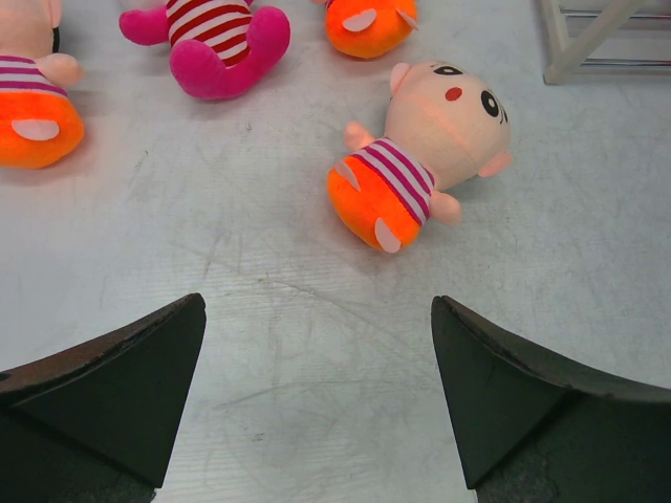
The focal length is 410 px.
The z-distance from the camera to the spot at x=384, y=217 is 32 cm.
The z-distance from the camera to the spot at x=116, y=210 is 36 cm.
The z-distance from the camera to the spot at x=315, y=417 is 34 cm.
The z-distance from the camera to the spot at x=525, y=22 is 45 cm.
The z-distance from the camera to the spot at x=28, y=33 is 32 cm.
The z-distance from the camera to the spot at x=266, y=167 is 38 cm.
